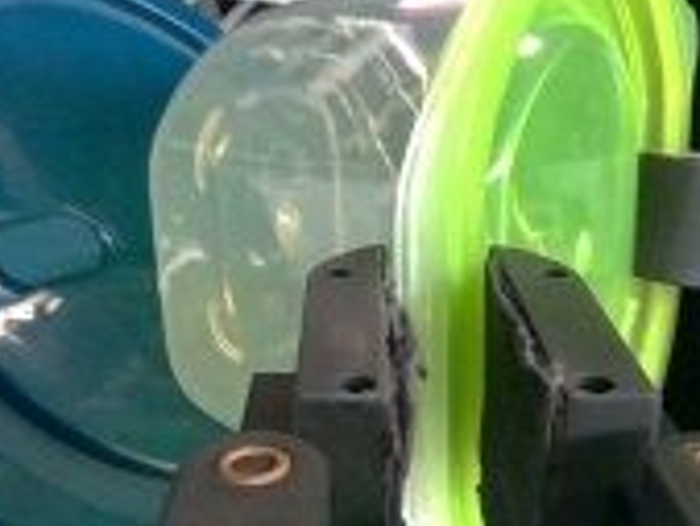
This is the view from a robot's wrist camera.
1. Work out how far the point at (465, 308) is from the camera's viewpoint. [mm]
About 106 millimeters.
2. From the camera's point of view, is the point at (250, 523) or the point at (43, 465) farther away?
The point at (43, 465).
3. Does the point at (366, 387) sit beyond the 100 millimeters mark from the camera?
No.
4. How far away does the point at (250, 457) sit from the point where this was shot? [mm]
About 73 millimeters.
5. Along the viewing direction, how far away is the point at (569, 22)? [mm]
About 153 millimeters.
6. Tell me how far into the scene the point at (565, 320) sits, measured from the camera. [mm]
About 88 millimeters.
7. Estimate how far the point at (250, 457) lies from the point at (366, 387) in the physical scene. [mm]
About 13 millimeters.
